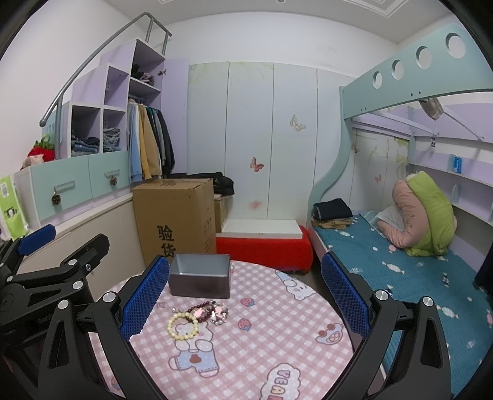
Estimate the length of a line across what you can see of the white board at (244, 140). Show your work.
Real span ≈ 39.9 cm
Edges: (225, 140), (271, 141)
Span in pixels = sqrt((271 - 225)^2 + (141 - 140)^2) = 46 px
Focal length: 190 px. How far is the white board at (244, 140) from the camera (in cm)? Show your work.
Depth = focal length * real span / span in pixels = 190 * 39.9 / 46 = 164.8 cm
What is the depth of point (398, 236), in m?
1.055
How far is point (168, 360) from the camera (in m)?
0.230
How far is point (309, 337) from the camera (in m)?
0.287
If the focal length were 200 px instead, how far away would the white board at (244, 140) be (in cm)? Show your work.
Depth = focal length * real span / span in pixels = 200 * 39.9 / 46 = 173.5 cm
